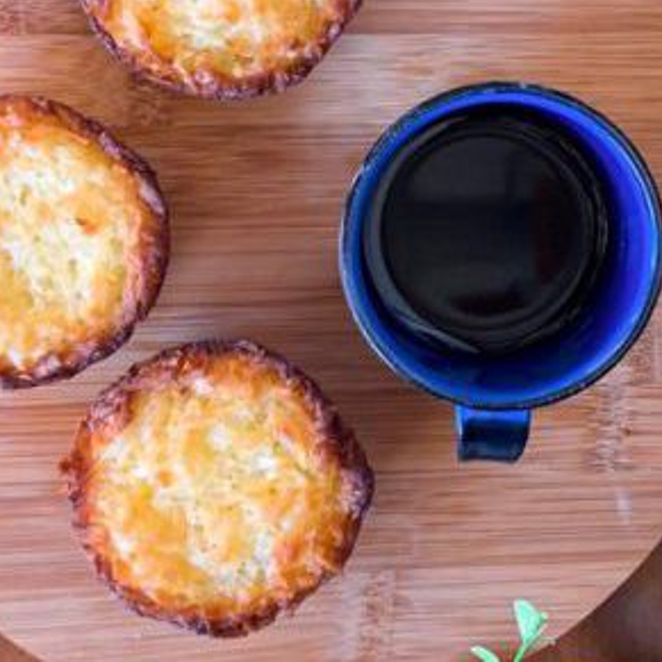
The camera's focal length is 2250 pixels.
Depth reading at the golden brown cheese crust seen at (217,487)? Approx. 592mm.
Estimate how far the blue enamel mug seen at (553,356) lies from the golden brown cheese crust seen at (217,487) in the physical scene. Approx. 95mm.
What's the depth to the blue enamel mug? Approx. 587mm.
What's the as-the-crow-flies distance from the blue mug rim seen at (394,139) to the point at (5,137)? Approx. 106mm.
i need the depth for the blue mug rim Approx. 564mm.
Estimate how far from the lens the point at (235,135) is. Approx. 623mm.
